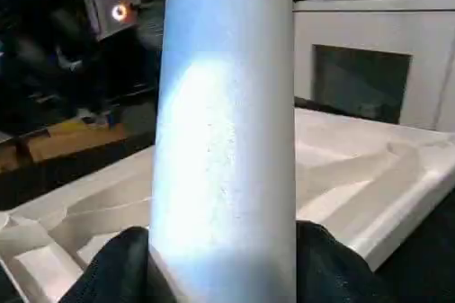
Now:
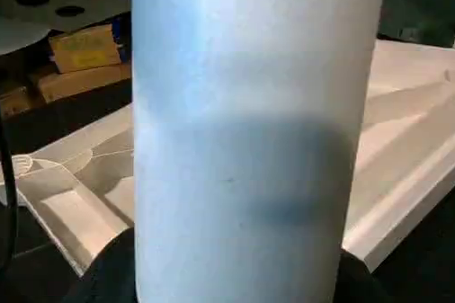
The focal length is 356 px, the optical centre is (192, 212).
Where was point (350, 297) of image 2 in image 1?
on the gripper
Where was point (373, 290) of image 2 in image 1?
on the gripper
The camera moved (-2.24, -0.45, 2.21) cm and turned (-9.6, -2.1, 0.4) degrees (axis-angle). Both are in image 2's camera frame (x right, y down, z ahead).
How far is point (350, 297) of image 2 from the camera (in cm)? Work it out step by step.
Match in image 1: it moves with the camera, so can't triangulate
Depth by eye: about 7.5 cm
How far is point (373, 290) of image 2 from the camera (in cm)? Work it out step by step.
Match in image 1: it moves with the camera, so can't triangulate
Depth by eye: about 7.6 cm
